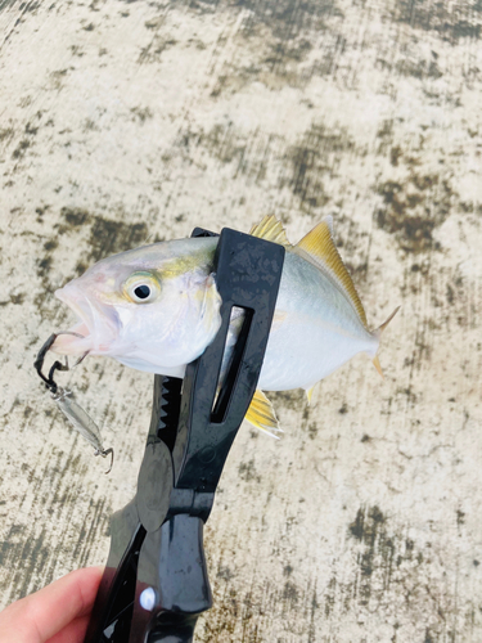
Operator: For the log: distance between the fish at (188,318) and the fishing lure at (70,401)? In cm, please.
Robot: 8 cm
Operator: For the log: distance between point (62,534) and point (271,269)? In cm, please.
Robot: 29 cm
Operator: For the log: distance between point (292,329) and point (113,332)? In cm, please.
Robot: 10 cm
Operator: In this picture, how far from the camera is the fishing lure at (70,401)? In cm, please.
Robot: 39 cm
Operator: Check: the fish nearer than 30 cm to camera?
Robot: no
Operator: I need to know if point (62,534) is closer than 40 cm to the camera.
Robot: no
